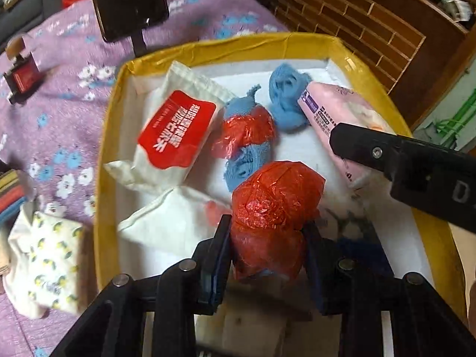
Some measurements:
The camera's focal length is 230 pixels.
With the camera looking straight north, which compass direction, east or west, leads from the pink pack toward the white pouch?

West.

After a 180-degree roll of the camera about its lens axis, is the pink pack pictured to the right or left of the white pouch?

Left.

